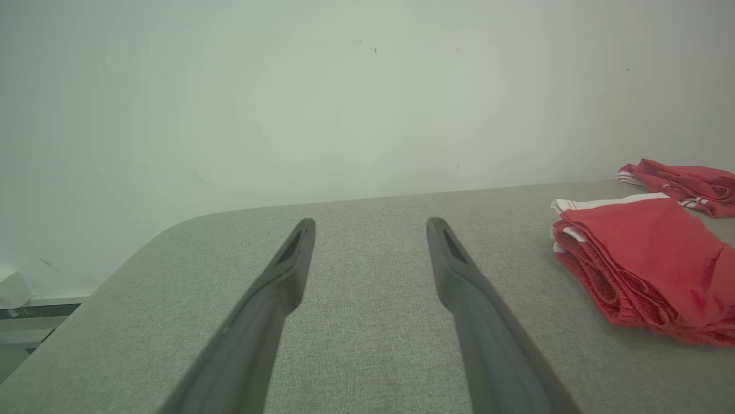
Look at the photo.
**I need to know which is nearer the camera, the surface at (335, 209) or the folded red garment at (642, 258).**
The folded red garment at (642, 258) is nearer.

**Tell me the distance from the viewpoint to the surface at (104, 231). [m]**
I'd say 0.630 meters.

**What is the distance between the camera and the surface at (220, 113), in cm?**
That's 55.5 centimeters.

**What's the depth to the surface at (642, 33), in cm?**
56.0 centimeters.

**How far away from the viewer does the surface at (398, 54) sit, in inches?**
Roughly 21.3 inches from the viewpoint.

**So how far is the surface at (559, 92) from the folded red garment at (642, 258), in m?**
Estimated: 0.495 meters.

